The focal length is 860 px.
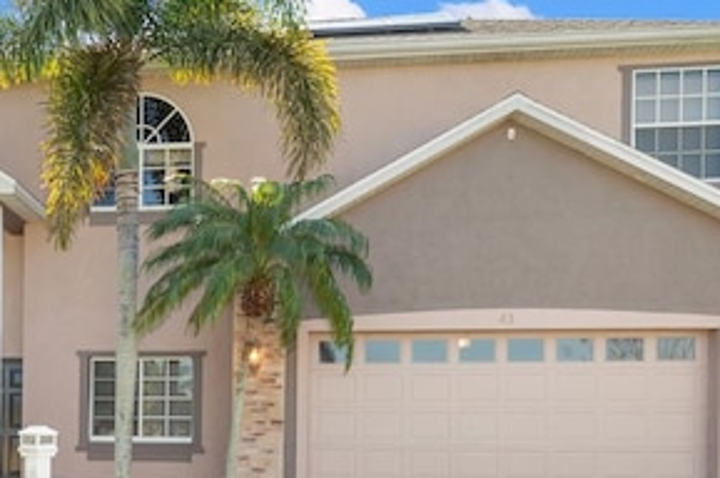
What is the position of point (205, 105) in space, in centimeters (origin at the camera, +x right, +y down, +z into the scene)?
(-259, -222, 1414)

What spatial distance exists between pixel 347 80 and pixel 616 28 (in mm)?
4342

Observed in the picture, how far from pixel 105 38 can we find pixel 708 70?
30.4 feet

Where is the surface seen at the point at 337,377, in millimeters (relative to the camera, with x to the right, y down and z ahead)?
(-355, 2006, 12448)

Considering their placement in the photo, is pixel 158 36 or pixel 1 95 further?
pixel 1 95

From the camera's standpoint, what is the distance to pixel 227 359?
13.6 m

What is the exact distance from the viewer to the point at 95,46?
37.0 ft

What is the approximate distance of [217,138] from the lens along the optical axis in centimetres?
1413

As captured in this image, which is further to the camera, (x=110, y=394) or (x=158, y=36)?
(x=110, y=394)

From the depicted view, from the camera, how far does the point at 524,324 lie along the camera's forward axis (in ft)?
40.7

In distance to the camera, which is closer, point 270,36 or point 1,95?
point 270,36

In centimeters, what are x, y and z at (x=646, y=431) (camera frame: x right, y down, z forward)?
(390, 269, 1252)

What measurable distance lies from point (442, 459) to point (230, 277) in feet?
14.3

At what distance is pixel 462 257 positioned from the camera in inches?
491

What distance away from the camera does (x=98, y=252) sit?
13.7 meters

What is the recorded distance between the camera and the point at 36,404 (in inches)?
528

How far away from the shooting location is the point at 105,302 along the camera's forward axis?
44.6 feet

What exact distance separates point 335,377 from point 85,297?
14.5 feet

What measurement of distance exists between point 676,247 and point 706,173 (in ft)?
7.18

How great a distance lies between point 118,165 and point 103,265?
2620 mm

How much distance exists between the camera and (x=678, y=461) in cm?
1254
